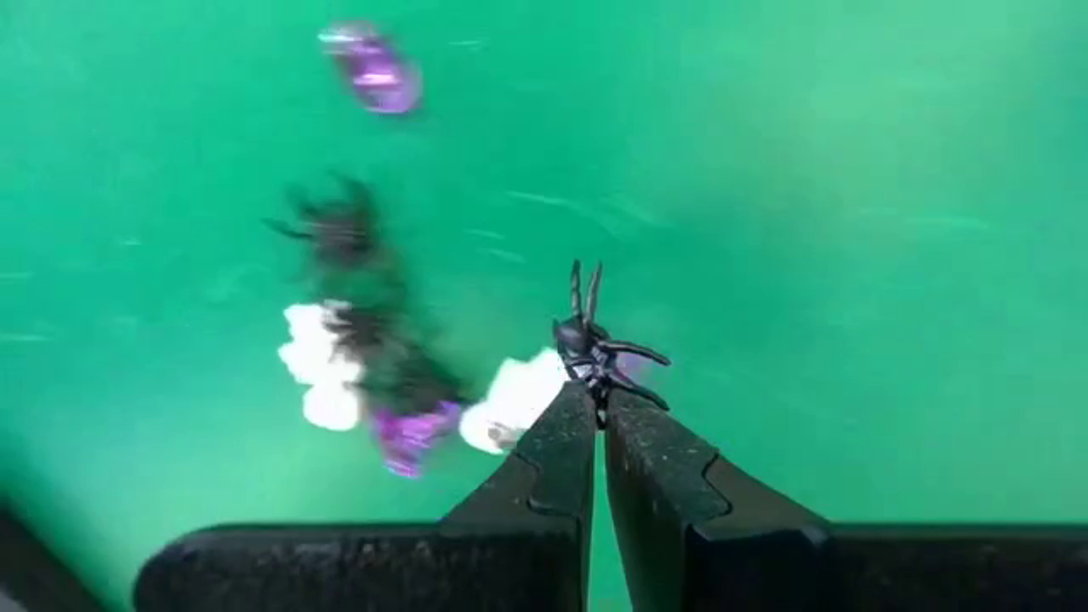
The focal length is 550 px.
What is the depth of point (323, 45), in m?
0.135
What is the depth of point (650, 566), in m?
0.074
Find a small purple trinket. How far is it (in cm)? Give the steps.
Position in the image: (383, 77)
Edges: (352, 85), (390, 48)
Size in the image = sqrt((390 - 352)^2 + (85 - 48)^2) = 53 px
Physical size: about 1.3 cm
Distance = focal length * physical size / size in the image = 550 * 1.3 / 53 = 13.5 cm
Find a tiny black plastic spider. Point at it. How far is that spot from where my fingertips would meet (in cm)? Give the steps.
Where the fingertips would meet: at (599, 407), depth: about 11.0 cm
Tiny black plastic spider: at (342, 221), depth: about 14.7 cm
Forward = object depth - fingertip depth = 14.7 - 11.0 = 3.7 cm
Right of the fingertips: about -6.5 cm
Down from the fingertips: about -4.3 cm
Total distance = sqrt(forward^2 + right^2 + down^2) = sqrt(3.7^2 + (-6.5)^2 + (-4.3)^2) = 8.6 cm
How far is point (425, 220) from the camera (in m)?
0.147
